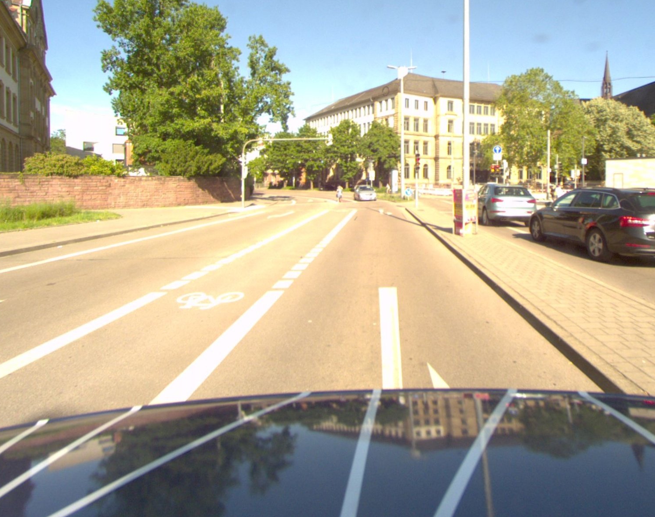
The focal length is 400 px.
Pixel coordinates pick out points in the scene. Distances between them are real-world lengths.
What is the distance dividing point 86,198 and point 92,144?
2646 inches

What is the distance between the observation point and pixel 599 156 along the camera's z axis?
2433 inches

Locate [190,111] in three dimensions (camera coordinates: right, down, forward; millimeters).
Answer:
(-10887, -11909, 32495)

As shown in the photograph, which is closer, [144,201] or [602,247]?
[602,247]

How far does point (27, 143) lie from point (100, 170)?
2261 centimetres

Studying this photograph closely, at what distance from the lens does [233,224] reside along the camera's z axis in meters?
18.7

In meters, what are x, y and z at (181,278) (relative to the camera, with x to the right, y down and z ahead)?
(-2.68, 0.33, 8.14)

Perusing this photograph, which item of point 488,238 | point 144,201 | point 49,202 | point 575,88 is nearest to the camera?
point 488,238

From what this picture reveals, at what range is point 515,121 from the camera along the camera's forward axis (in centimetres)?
6016

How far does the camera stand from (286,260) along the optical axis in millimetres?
9580

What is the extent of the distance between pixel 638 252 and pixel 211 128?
29831mm

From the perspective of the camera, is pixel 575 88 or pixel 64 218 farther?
pixel 575 88

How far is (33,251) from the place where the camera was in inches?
474

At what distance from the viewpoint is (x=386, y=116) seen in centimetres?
7493

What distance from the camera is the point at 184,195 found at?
1266 inches

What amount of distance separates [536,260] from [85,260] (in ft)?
35.1

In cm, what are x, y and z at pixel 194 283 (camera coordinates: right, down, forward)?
(-231, 40, 773)

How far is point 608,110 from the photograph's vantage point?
56402mm

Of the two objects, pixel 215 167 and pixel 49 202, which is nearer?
pixel 49 202

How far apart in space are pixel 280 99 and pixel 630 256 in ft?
103

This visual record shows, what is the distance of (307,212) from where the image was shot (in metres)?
25.7

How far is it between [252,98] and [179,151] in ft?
32.6

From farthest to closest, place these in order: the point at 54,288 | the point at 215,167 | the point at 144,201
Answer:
the point at 215,167, the point at 144,201, the point at 54,288
